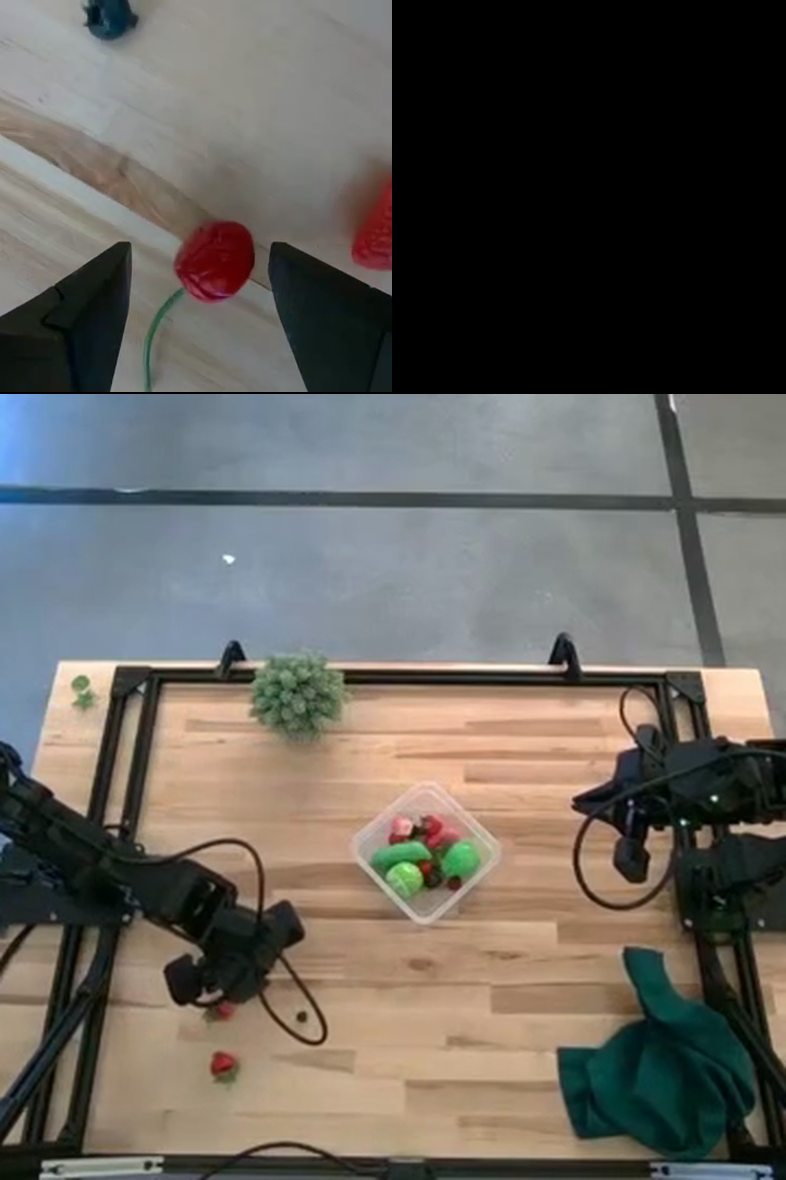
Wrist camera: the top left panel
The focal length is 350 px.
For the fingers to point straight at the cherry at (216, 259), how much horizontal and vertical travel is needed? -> The planar move that aligns the end effector with the cherry at (216, 259) is 0.2 cm to the right and 0.3 cm up.
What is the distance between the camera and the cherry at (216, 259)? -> The z-distance from the camera to the cherry at (216, 259) is 10.3 cm.
